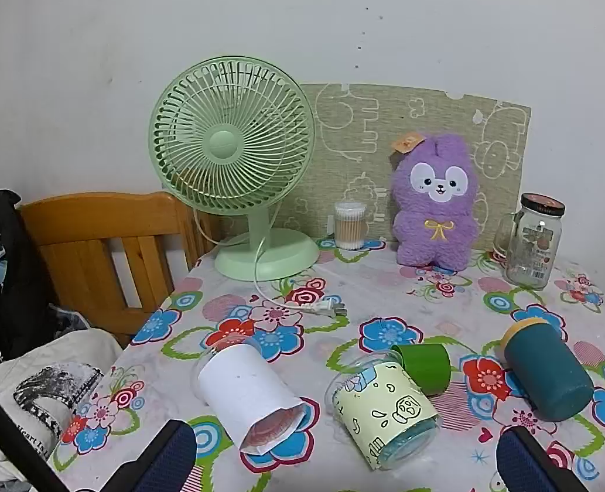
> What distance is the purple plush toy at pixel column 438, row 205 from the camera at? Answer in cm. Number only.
52.3
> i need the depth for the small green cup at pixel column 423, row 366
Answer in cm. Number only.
29.3
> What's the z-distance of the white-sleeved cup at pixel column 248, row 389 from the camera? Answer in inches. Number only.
10.2
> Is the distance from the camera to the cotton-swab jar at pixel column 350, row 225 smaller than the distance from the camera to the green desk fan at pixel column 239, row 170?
Nope.
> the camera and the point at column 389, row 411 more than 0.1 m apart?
Yep.
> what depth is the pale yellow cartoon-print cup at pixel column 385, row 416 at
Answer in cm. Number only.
22.7
